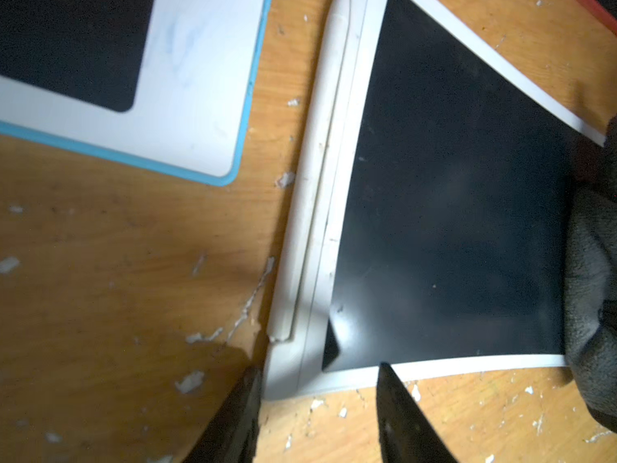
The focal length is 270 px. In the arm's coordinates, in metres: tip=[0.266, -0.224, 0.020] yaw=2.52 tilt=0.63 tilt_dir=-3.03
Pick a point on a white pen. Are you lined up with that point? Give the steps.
White pen: at (319, 142)
Where the gripper would land if it went straight down: (303, 366)
Gap right in the image ≈ 0.006 m
Gap up in the image ≈ 0.076 m
Image right, in the arm's axes = (cos(yaw), sin(yaw)) = (cos(2.52), sin(2.52)) = (-0.813, 0.582)
Image up, in the arm's axes = (-sin(yaw), cos(yaw)) = (-0.582, -0.813)
Move = gap right * image right + gap up * image up = 0.006 * (-0.813, 0.582) + 0.076 * (-0.582, -0.813) = (-0.049, -0.058) m
Goal = tip + move = (0.266, -0.224) + (-0.049, -0.058) = (0.217, -0.282) m
Distance to move = sqrt((-0.049)^2 + (-0.058)^2) = 0.076 m
Lined up (within 0.02 m)? 0.076 >= 0.02, so no
